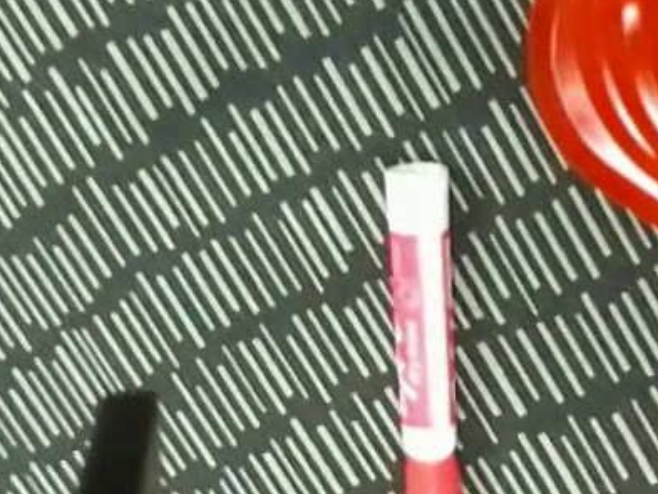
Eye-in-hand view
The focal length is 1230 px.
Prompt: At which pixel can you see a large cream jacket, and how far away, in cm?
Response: Not in this picture.

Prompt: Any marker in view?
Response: Yes.

